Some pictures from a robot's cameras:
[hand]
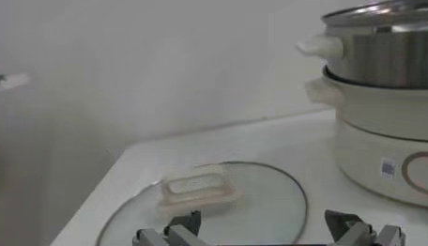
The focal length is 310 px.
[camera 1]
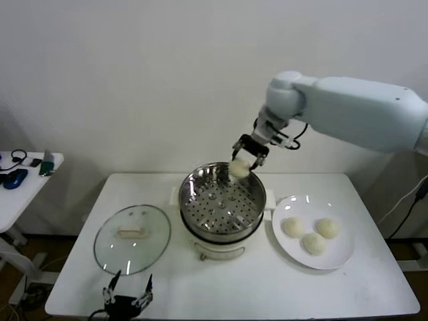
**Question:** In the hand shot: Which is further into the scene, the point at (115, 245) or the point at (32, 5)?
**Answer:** the point at (32, 5)

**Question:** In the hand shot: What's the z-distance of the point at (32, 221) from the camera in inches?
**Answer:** 33.8 in

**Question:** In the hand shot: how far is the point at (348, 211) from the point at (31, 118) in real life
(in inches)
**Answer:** 28.3 in

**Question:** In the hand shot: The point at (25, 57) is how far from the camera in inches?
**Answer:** 28.1 in

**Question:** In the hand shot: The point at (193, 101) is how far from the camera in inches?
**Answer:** 28.2 in

